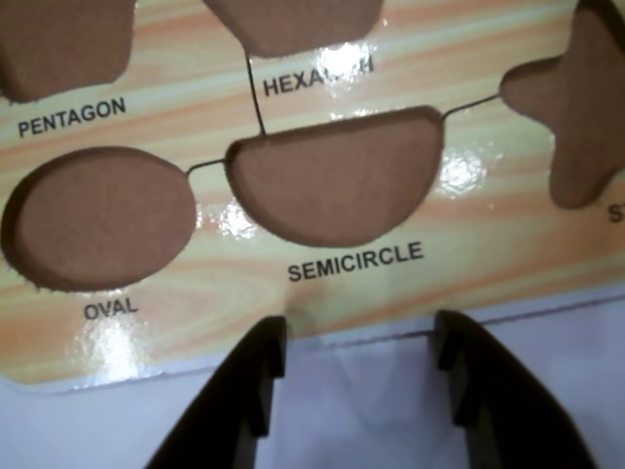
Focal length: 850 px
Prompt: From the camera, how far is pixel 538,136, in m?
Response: Depth: 0.285 m.

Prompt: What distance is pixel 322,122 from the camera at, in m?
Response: Roughly 0.291 m.

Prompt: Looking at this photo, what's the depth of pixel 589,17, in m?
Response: 0.290 m from the camera.

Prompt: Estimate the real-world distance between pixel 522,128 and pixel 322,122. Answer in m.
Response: Close to 0.068 m.

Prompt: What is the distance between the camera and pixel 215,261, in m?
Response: 0.288 m from the camera.

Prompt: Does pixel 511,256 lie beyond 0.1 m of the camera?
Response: Yes

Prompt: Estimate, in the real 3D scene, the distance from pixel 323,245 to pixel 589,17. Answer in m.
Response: That's roughly 0.121 m.

